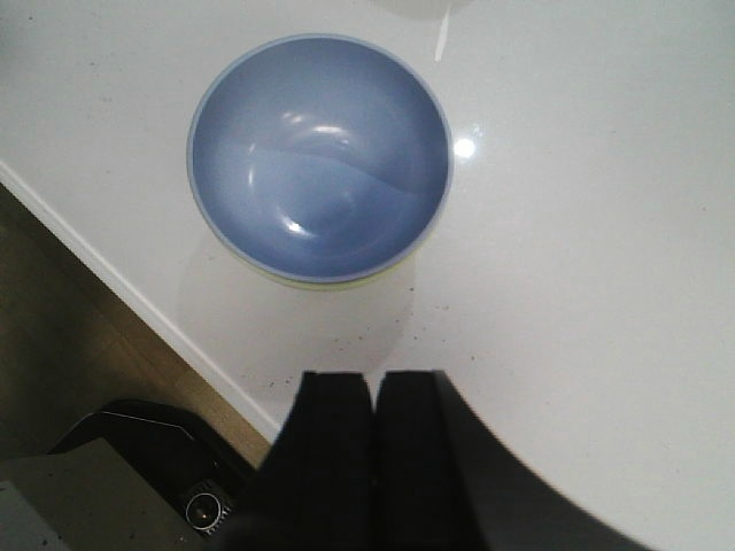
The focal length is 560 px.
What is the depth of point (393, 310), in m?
0.34
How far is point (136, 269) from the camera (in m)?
0.34
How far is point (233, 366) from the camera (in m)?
0.32
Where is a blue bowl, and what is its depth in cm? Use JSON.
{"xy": [319, 161], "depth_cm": 34.3}
